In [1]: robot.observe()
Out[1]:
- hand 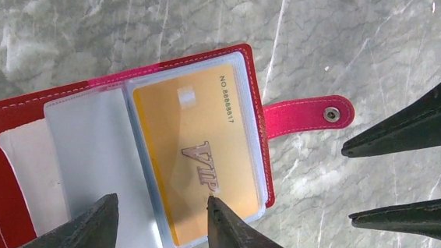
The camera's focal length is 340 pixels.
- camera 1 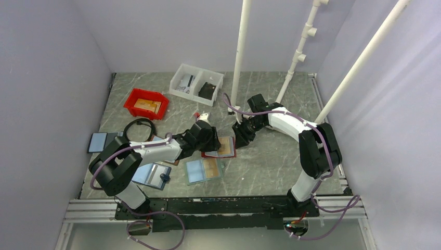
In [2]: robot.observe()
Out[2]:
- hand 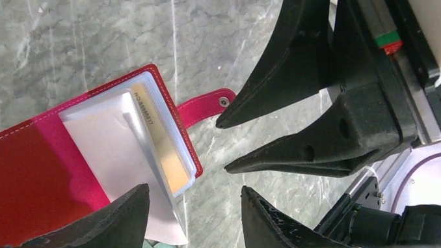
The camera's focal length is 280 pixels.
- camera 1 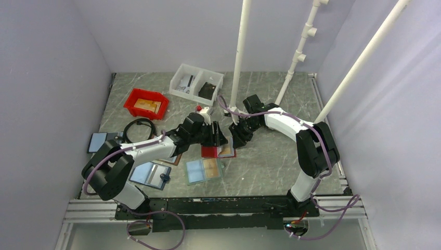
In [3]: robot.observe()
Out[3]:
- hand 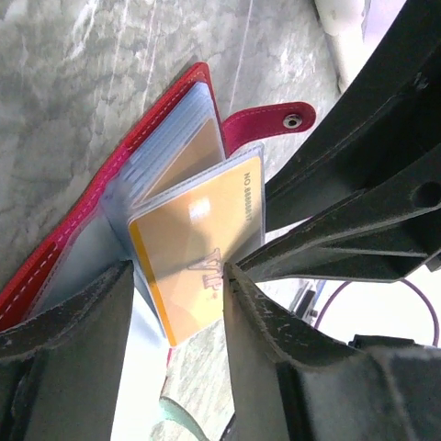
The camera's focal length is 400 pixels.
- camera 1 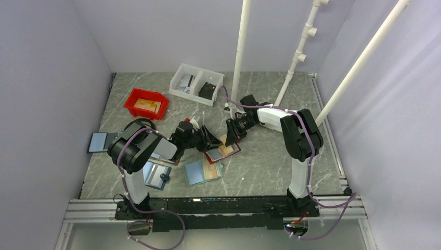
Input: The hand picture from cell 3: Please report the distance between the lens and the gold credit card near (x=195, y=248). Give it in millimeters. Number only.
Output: 154
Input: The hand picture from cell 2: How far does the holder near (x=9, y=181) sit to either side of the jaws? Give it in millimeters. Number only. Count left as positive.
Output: 102
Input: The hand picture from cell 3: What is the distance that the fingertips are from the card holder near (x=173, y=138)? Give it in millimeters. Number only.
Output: 49
